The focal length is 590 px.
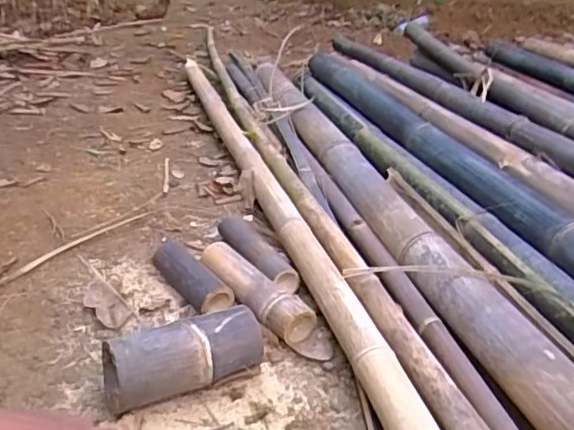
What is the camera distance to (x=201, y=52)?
270.1 centimetres

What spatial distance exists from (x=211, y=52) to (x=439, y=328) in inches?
83.49

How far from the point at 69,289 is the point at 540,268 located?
0.826 m

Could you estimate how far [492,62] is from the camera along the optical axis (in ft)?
6.824

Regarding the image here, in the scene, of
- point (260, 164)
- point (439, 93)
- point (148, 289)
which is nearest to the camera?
point (148, 289)

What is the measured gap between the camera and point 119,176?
1.457 meters

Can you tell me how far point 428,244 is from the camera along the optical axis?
1071 millimetres

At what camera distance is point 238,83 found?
2.148 m

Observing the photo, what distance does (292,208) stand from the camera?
47.80 inches

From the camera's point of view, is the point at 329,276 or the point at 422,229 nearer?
the point at 329,276

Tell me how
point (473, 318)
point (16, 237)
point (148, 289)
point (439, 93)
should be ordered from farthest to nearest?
point (439, 93)
point (16, 237)
point (148, 289)
point (473, 318)

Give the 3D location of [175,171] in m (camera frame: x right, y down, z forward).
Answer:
(-0.291, -0.112, 1.536)

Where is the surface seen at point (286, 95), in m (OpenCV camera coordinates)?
(-0.001, -0.389, 1.927)

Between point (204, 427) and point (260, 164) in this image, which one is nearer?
point (204, 427)

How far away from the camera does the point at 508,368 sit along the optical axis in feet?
2.652

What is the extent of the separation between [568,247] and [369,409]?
48.2cm

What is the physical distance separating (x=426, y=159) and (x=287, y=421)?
843 mm

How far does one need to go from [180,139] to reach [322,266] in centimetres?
89.5

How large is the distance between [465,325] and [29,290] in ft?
2.464

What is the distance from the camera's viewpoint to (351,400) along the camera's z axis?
2.787 feet

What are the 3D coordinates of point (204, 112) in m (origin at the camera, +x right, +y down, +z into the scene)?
(-0.268, -0.335, 1.922)

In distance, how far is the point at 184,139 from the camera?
1.767m

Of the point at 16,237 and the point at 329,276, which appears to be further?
the point at 16,237
